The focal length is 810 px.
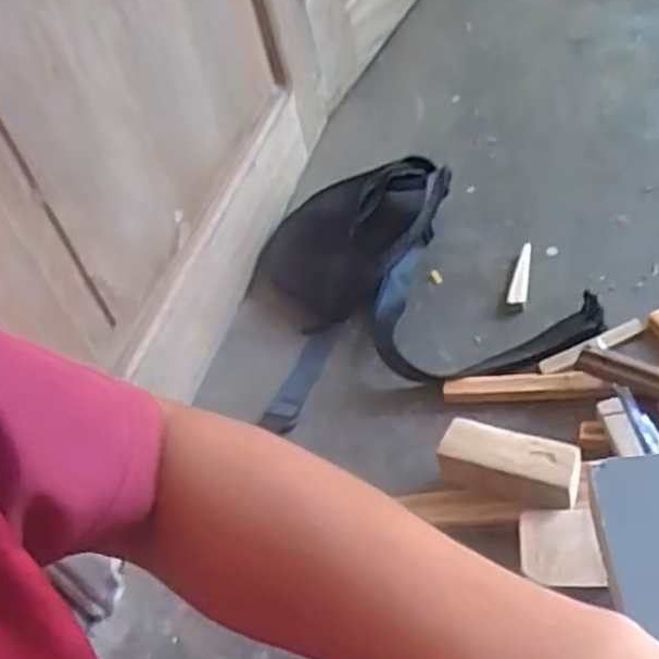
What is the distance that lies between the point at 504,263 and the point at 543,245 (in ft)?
0.143

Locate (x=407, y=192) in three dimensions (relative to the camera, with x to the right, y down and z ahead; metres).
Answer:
(0.086, -0.149, 0.869)

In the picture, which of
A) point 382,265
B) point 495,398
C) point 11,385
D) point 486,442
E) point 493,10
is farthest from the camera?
point 493,10

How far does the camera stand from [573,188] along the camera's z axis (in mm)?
854

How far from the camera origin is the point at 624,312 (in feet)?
2.343

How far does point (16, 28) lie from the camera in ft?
1.729

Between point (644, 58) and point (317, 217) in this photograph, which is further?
point (644, 58)

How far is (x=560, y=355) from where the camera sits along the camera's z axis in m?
0.688

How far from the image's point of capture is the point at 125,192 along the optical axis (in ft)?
2.123

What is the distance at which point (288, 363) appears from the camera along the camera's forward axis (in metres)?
0.765

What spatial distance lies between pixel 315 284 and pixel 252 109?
8.19 inches

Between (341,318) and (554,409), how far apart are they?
0.738 ft

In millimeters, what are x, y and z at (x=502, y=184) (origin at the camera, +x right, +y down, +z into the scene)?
(194, -164, 888)

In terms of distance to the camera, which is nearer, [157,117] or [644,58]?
[157,117]

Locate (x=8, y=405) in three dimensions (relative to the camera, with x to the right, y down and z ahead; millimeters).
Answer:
(-108, 25, 284)

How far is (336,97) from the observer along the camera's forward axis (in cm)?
101.4

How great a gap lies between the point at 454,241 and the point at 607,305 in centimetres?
19.0

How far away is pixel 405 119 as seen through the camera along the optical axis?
1010mm

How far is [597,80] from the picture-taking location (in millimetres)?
986

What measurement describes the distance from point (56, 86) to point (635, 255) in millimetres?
530

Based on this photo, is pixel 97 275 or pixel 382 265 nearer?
pixel 97 275

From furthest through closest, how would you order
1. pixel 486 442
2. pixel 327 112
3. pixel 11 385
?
pixel 327 112 > pixel 486 442 > pixel 11 385

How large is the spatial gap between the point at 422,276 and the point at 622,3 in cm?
61.5
